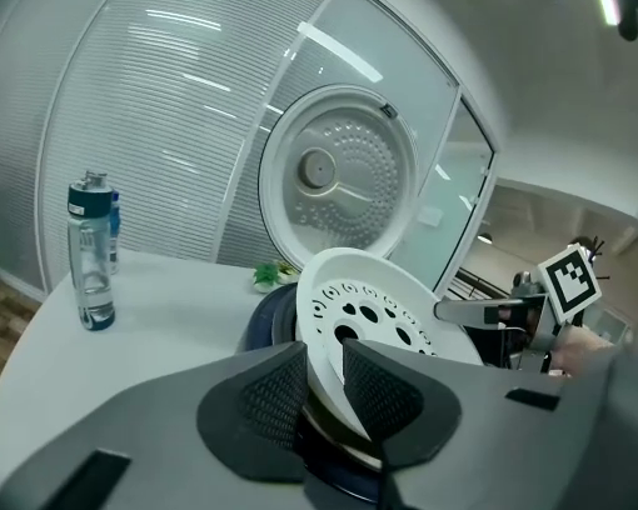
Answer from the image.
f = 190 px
how far is the point at (298, 228) from the point at (329, 301) in real life
Use a full sentence. -> The distance of the point at (329, 301) from the point at (298, 228) is about 110 mm.
how far is the point at (489, 194) from the point at (258, 158) in real life
Use a full sentence. -> The distance of the point at (258, 158) from the point at (489, 194) is about 2207 mm.
how far is the point at (478, 148) from the point at (303, 110) in real life
Use a full sentence. -> The distance of the point at (303, 110) from the point at (478, 148) is about 2134 mm.
what depth is the point at (258, 158) at
Use a full sentence. -> The camera depth at the point at (258, 158) is 784 mm.
distance from camera to the point at (478, 148)? Use a full sentence. -> Seen from the camera, the point at (478, 148) lies at a depth of 1333 mm.
is the camera less than 100 mm away from the point at (303, 110)
Return a boolean. -> False
Can you tell me which is farther away, the point at (489, 194) or the point at (345, 88)? Use a full sentence. -> Ranking the point at (489, 194) and the point at (345, 88) by depth, the farther comes out as the point at (489, 194).
closest to cam between the point at (298, 228) and the point at (329, 301)? Use a full sentence. -> Of the two, the point at (298, 228) and the point at (329, 301), the one nearest the camera is the point at (329, 301).
